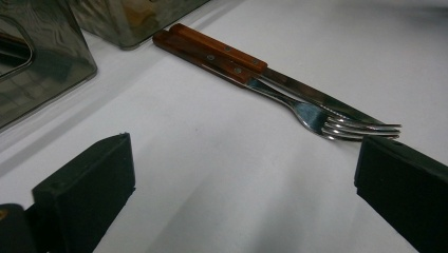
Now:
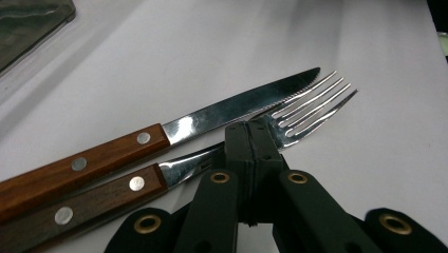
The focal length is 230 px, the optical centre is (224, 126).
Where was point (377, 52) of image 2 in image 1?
[404, 37]
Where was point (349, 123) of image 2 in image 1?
[372, 65]
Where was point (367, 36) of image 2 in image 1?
[399, 29]
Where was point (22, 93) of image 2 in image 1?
[194, 24]
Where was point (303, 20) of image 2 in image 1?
[354, 16]
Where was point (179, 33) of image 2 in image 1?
[274, 12]
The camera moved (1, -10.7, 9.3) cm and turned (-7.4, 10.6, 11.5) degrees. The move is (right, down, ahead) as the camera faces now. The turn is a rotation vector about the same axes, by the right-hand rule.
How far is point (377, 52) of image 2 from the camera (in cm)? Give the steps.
Same point in image 1: (404, 37)
Lens distortion: small
Corrected for the turn = (404, 37) rotated by (7.4, -10.6, -11.5) degrees = (331, -16)
Shift in y = -16 - 52 = -68 px
Pixels from centre = -16 - 126 = -142 px
Depth = (focal length * move down - pixels from centre * move ahead) / shift = (230 * (-10.7) - (-142) * 9.3) / (-68) = (-2461 - (-1320.6)) / (-68) = -1140.4 / (-68) = 16.8 cm
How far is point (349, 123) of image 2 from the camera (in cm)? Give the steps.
Same point in image 1: (372, 65)
Lens distortion: small
Corrected for the turn = (372, 65) rotated by (7.4, -10.6, -11.5) degrees = (307, 16)
Shift in y = 16 - 123 = -107 px
Pixels from centre = 16 - 126 = -110 px
Depth = (focal length * move down - pixels from centre * move ahead) / shift = (230 * (-10.7) - (-110) * 9.3) / (-107) = (-2461 - (-1023)) / (-107) = -1438 / (-107) = 13.4 cm
